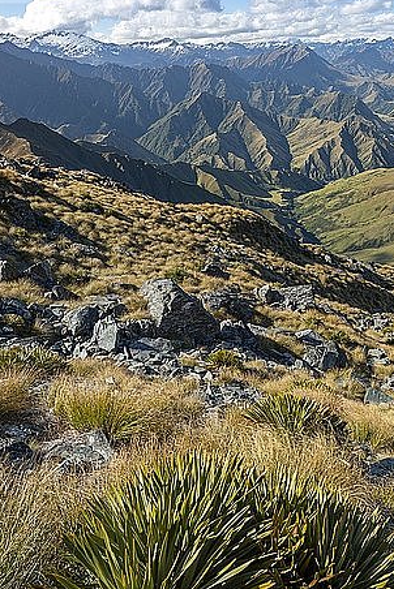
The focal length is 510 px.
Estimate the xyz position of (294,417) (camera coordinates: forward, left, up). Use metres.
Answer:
(6.99, -1.34, -1.69)

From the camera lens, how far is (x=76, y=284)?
1738cm

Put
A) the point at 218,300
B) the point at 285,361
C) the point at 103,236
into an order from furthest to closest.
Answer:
the point at 103,236 → the point at 218,300 → the point at 285,361

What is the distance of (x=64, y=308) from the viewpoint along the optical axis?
1393 cm

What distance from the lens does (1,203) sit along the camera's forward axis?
24.0m

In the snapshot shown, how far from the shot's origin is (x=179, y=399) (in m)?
7.71

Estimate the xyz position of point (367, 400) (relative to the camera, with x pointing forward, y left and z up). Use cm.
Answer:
(1150, -386, -241)

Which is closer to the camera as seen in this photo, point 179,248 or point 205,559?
point 205,559

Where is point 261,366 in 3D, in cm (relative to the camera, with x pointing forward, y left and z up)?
(1172, -149, -166)

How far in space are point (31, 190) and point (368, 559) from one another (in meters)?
29.4

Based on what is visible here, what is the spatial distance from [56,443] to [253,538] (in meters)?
3.46

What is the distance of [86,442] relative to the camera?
5.79 m

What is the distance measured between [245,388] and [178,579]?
7.10 m

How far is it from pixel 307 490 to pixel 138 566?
1.39 m

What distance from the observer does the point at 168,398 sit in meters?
7.61

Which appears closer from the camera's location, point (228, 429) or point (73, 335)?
point (228, 429)

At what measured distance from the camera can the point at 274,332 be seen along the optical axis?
16.3 m

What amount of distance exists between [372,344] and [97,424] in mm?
15199

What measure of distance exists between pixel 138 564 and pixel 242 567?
525 mm

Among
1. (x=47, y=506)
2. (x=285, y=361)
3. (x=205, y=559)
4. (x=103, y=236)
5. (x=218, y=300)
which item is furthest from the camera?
(x=103, y=236)

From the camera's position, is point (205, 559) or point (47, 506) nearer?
point (205, 559)

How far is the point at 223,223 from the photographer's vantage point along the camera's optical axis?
4049 centimetres

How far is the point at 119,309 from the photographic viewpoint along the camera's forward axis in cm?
1416
